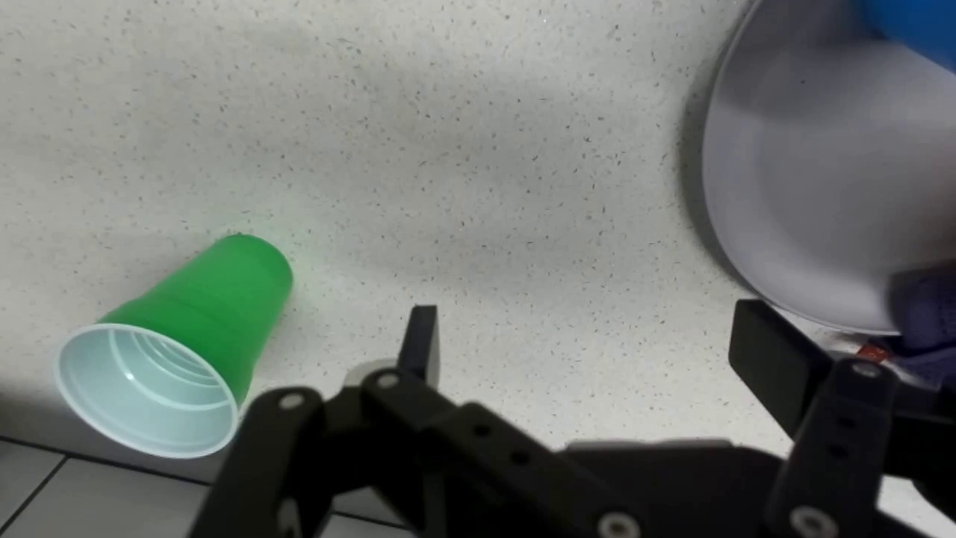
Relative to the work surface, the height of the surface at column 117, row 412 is 0.11 metres.
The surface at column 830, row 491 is 0.25 metres above the work surface.
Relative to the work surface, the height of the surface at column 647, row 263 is 0.00 metres.
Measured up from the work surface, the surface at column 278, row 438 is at 0.24 metres.
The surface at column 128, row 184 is 0.00 metres above the work surface.
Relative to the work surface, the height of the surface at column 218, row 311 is 0.08 metres.
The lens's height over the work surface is 0.30 metres.
